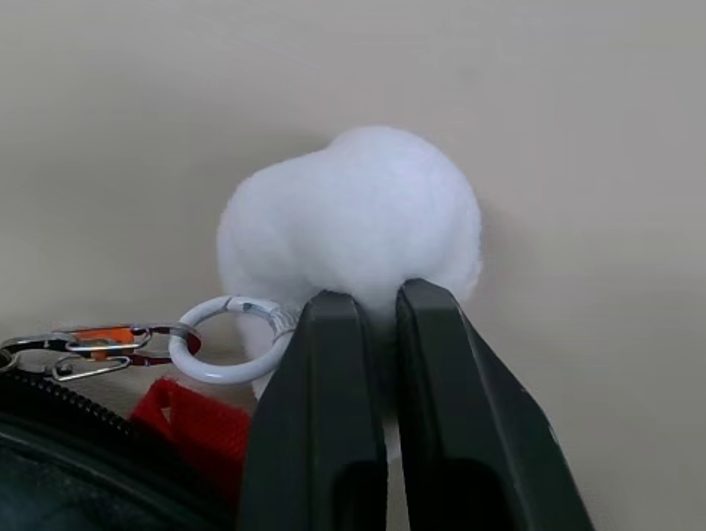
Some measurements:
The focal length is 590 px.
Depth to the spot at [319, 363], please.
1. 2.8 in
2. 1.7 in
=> 1
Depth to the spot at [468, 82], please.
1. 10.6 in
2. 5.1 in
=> 2
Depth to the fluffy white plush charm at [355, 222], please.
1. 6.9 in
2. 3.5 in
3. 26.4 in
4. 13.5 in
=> 2
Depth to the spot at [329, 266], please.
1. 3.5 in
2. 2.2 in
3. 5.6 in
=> 1
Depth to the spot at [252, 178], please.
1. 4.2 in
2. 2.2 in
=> 1
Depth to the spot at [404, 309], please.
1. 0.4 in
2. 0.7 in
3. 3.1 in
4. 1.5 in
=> 3
